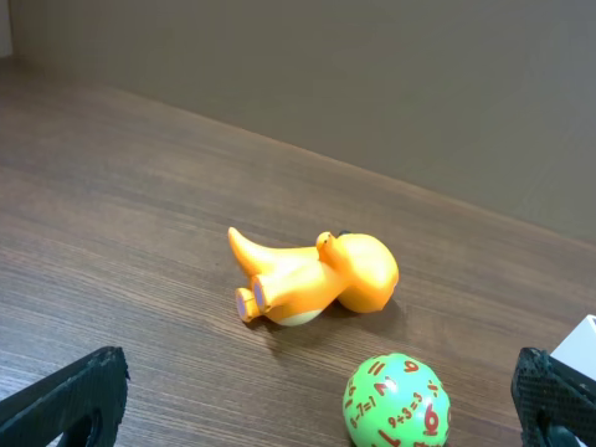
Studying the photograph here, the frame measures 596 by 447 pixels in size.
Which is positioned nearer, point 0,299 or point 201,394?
point 201,394

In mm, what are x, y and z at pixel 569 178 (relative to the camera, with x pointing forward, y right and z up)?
(566, 400, 67)

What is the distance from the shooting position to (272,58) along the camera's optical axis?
0.575 metres

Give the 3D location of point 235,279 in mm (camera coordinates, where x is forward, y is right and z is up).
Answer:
(358, -54, -50)

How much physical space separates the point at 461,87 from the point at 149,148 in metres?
0.420

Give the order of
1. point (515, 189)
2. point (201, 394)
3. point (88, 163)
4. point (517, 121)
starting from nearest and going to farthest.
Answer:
1. point (201, 394)
2. point (88, 163)
3. point (517, 121)
4. point (515, 189)

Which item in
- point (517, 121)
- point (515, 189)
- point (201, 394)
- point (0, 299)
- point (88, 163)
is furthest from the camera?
point (515, 189)

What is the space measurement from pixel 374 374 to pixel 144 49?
1.894 ft

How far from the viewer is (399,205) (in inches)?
21.97

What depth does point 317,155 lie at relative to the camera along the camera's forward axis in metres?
0.626

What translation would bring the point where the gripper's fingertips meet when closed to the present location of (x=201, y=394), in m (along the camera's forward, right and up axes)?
(0.169, -0.067, -0.076)

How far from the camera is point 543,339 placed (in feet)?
1.283

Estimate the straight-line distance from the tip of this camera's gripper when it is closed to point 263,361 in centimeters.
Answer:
21.3

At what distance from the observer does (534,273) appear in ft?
1.620

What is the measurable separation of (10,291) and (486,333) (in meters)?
0.398

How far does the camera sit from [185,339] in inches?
11.62

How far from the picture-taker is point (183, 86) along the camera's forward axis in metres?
0.627

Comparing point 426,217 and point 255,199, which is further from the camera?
point 426,217

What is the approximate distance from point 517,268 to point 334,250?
317 mm

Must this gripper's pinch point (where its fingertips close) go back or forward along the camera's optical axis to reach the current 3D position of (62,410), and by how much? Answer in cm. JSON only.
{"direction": "back", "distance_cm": 2.0}

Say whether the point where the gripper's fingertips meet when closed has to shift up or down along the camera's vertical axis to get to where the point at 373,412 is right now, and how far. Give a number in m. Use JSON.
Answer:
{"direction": "down", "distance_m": 0.074}

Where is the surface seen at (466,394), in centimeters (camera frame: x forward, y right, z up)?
(31.3, 13.5, -13.7)

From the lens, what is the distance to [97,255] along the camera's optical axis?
0.343 metres

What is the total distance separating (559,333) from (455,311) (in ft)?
0.399

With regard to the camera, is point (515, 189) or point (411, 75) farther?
point (515, 189)

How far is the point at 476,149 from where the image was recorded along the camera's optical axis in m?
0.576
